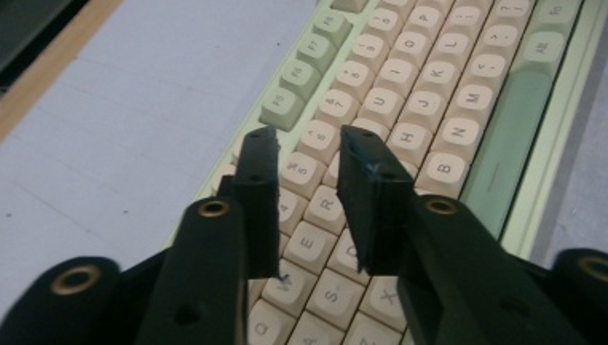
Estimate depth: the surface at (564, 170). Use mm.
about 161 millimeters
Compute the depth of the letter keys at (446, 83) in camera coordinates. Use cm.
about 16.3 centimeters
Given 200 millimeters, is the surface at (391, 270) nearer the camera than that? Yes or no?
yes
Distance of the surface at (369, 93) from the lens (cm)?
about 16.9 centimeters
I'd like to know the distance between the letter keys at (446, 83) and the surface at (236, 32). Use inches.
about 6.8 inches
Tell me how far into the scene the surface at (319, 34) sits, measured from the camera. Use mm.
about 191 millimeters
